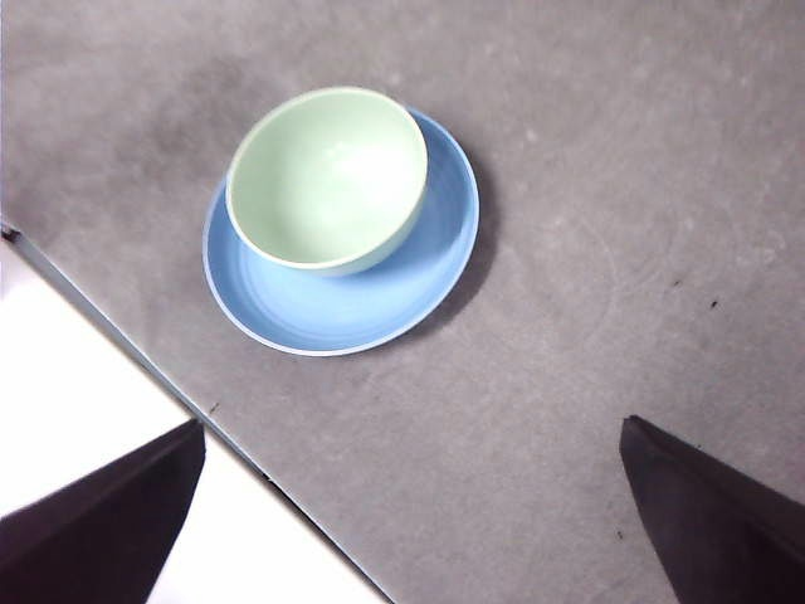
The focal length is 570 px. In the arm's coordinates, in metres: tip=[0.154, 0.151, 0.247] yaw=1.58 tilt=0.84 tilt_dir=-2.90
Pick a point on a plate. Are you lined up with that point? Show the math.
Plate: at (415, 283)
Spot straight below the gripper: (512, 518)
Offset right in the image ≈ -0.053 m
Offset up in the image ≈ 0.148 m
Image right, in the arm's axes = (cos(yaw), sin(yaw)) = (cos(1.58), sin(1.58)) = (-0.009, 1.000)
Image up, in the arm's axes = (-sin(yaw), cos(yaw)) = (-1.000, -0.009)
Move = offset right × image right + offset up × image up = -0.053 × (-0.009, 1.000) + 0.148 × (-1.000, -0.009) = (-0.148, -0.054) m
Goal = tip + move = (0.154, 0.151) + (-0.148, -0.054) = (0.006, 0.097) m
Distance to move = √((-0.148)² + (-0.054)²) = 0.158 m
Lined up (within 0.02 m)? 0.158 ≥ 0.02, so no
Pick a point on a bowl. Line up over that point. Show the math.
Bowl: at (328, 176)
Spot straight below the gripper: (512, 518)
Offset right in the image ≈ -0.117 m
Offset up in the image ≈ 0.240 m
Image right, in the arm's axes = (cos(yaw), sin(yaw)) = (cos(1.58), sin(1.58)) = (-0.009, 1.000)
Image up, in the arm's axes = (-sin(yaw), cos(yaw)) = (-1.000, -0.009)
Move = offset right × image right + offset up × image up = -0.117 × (-0.009, 1.000) + 0.240 × (-1.000, -0.009) = (-0.239, -0.119) m
Goal = tip + move = (0.154, 0.151) + (-0.239, -0.119) = (-0.085, 0.032) m
Distance to move = √((-0.239)² + (-0.119)²) = 0.267 m
Already lined up (within 0.02 m)? 0.267 ≥ 0.02, so no
